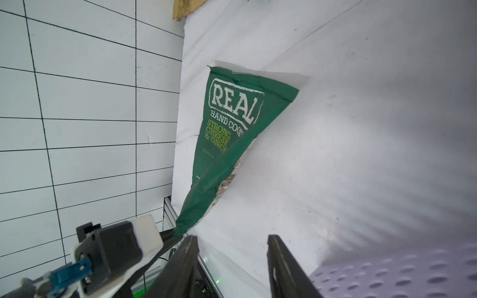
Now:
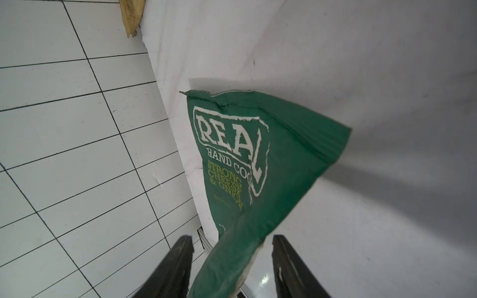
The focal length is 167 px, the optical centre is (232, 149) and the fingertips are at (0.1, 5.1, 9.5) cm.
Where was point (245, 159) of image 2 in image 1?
[239, 117]
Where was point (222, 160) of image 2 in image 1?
[221, 119]
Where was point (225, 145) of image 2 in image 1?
[228, 108]
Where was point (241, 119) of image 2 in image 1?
[247, 90]
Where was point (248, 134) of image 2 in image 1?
[247, 100]
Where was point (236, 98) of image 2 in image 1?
[247, 78]
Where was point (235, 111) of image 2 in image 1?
[244, 85]
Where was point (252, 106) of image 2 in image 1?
[255, 84]
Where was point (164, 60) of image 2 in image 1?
[198, 49]
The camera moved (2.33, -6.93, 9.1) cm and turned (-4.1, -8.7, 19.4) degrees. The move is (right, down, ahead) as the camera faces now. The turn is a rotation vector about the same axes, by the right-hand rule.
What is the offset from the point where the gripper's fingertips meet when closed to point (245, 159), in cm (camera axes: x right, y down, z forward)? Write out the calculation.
In image 1: (239, 117)
Lens distortion: small, but non-square pixels can throw off triangulation
Estimated depth ≈ 14.4 cm
Right of the camera = (x − centre x) × depth / focal length = (245 − 232) × 14.4 / 167 = 1.1 cm
Down from the camera = (y − centre y) × depth / focal length = (159 − 149) × 14.4 / 167 = 0.9 cm
From the fingertips = (right, down, depth) − fingertips = (1.1, 0.9, 14.4) − (0.1, 5.1, 9.5) = (1.0, -4.2, 4.9) cm
Between the fingers? no
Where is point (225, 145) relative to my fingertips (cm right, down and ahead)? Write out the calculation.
In image 1: (228, 108)
Lens distortion: small, but non-square pixels can throw off triangulation
Estimated depth ≈ 16.2 cm
Right of the camera = (x − centre x) × depth / focal length = (225 − 232) × 16.2 / 167 = -0.7 cm
Down from the camera = (y − centre y) × depth / focal length = (145 − 149) × 16.2 / 167 = -0.4 cm
From the fingertips = (right, down, depth) − fingertips = (-0.7, -0.4, 16.2) − (0.1, 5.1, 9.5) = (-0.8, -5.5, 6.7) cm
Between the fingers? no
